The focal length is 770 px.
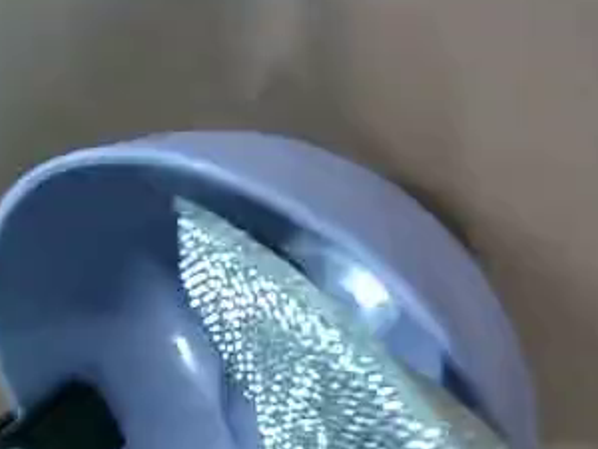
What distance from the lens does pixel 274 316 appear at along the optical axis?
0.141 meters

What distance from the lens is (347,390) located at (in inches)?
5.26

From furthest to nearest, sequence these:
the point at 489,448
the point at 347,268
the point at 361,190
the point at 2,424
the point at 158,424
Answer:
the point at 158,424 → the point at 2,424 → the point at 347,268 → the point at 361,190 → the point at 489,448

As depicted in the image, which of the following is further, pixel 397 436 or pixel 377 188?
pixel 377 188

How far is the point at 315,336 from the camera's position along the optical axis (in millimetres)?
136

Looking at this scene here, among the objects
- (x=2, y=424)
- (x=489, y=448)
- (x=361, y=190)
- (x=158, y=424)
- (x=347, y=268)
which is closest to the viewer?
(x=489, y=448)

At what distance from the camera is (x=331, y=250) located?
17.2 cm

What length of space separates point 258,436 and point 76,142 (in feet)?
0.342

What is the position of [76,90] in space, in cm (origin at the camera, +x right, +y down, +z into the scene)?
(-6.3, -3.8, 23.5)

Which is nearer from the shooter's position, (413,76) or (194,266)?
(194,266)

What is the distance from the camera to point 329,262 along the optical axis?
0.171 metres

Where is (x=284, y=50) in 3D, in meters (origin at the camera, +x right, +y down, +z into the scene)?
(-0.003, -0.041, 0.190)

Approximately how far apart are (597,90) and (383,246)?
58 millimetres

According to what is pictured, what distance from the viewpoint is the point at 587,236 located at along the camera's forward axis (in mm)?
165

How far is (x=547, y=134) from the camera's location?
161 mm

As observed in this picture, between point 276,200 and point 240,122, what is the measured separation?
0.250ft

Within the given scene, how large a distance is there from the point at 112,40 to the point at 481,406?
5.71 inches

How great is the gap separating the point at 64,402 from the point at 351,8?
119 mm

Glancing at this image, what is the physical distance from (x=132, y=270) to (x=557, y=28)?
0.118 m

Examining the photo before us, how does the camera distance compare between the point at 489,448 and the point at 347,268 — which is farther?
the point at 347,268

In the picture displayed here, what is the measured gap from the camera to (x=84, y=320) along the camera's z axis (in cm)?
20.5

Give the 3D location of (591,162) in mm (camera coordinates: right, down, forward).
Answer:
(61, -13, 158)

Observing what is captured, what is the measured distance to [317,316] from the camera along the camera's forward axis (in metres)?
0.136
